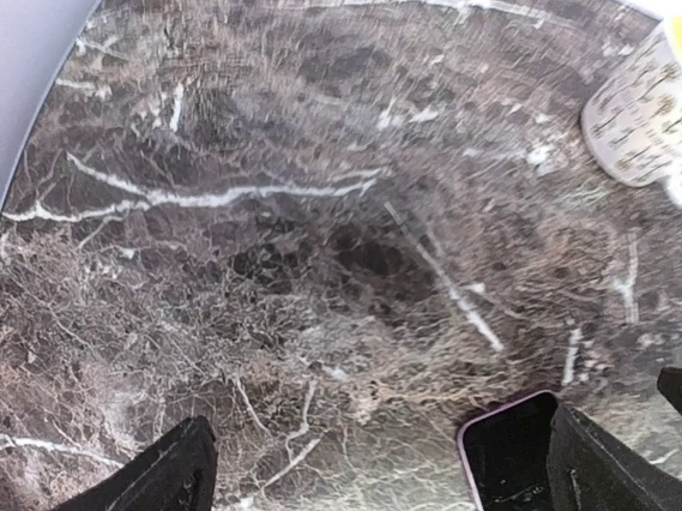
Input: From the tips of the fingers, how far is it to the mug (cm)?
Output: 24.5 cm
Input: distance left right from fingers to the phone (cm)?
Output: right: 7.5 cm
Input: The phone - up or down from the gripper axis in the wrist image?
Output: down
